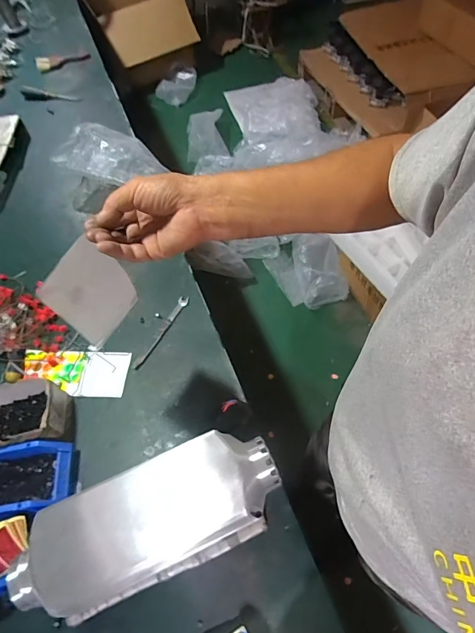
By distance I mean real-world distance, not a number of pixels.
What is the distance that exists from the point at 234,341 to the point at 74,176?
32.42 inches

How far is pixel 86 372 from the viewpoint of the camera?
2.874 feet

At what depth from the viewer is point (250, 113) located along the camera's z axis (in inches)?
94.31

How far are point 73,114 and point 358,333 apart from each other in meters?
1.36

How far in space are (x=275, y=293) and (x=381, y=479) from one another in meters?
1.48

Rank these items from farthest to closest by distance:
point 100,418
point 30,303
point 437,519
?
point 30,303
point 100,418
point 437,519

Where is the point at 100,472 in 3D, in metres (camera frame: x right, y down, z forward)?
(-0.262, 0.307, 0.758)

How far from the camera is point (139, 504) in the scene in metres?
0.53

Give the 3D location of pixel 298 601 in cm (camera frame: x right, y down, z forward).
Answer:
(10.1, 47.1, 60.4)

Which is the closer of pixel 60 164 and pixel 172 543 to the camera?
pixel 172 543

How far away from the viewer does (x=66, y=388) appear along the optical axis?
2.832 ft

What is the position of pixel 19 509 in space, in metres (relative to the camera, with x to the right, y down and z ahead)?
(-0.367, 0.331, 0.674)

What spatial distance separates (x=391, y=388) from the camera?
272mm

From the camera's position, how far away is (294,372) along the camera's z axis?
5.184ft

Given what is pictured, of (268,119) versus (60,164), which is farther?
(268,119)

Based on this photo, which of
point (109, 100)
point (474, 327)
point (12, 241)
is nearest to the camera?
point (474, 327)

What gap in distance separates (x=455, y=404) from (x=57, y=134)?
153.7 cm

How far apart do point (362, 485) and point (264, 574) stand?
40.3cm

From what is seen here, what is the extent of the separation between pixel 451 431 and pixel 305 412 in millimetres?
1333

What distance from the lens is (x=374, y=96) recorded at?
2.19 meters

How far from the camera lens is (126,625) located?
61.2 centimetres

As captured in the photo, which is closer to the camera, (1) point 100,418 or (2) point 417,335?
(2) point 417,335

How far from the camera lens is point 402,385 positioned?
25.5 cm
